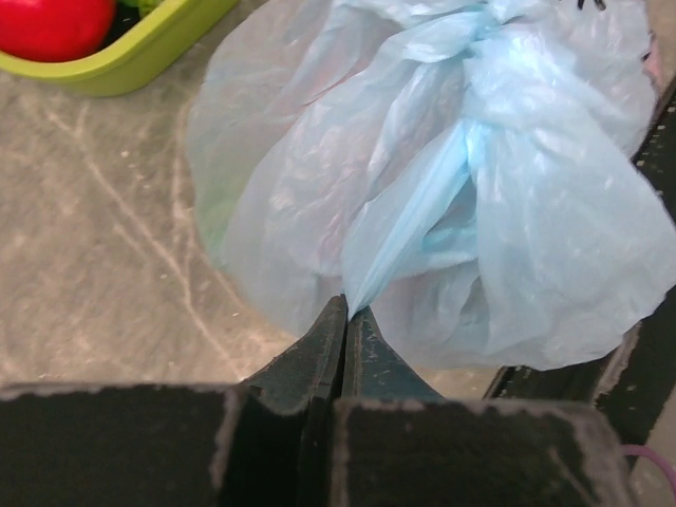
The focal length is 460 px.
1. In this picture, how far from the camera is the spot at pixel 646,225? Measure in millimetres.
126 millimeters
2. If I'm looking through this camera, how far away is the spot at pixel 40,256? Measure in millimetres.
332 millimeters
3. Checking: how far is the spot at pixel 547,391 from my camera right now? Measure in millimetres.
336 millimeters
4. Which is more close to camera, the spot at pixel 0,346 or the spot at pixel 303,169?
The spot at pixel 303,169
